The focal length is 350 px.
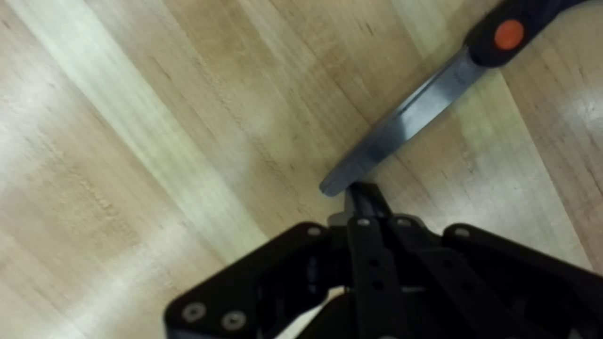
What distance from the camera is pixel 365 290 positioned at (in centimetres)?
8.4

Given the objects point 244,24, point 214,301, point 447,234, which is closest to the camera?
point 214,301

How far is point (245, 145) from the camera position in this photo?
0.530 ft

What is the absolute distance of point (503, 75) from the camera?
0.15 meters

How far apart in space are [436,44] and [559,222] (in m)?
0.11

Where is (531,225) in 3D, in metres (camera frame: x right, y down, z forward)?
(0.117, 0.028, 0.176)

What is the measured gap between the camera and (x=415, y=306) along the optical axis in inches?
3.45

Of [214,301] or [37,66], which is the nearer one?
[214,301]

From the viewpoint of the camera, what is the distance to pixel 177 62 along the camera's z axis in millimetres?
151

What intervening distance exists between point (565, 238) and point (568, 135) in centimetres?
5.6

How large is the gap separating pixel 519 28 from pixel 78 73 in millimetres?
184

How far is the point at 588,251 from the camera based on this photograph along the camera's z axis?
18.2 cm

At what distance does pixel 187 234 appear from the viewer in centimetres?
17.5

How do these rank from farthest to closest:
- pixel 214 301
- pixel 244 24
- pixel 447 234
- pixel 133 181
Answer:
pixel 133 181, pixel 244 24, pixel 447 234, pixel 214 301

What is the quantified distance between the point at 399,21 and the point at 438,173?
0.07 metres

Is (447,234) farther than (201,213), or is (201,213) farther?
(201,213)

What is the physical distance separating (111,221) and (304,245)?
115 millimetres

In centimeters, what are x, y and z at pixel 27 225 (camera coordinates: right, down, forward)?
(-13.8, 2.8, 17.4)

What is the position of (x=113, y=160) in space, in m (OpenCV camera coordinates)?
(-0.089, -0.005, 0.164)

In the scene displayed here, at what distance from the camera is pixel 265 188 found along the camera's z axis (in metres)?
0.17

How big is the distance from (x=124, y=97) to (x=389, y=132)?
0.12 metres

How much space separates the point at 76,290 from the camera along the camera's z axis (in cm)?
18.5
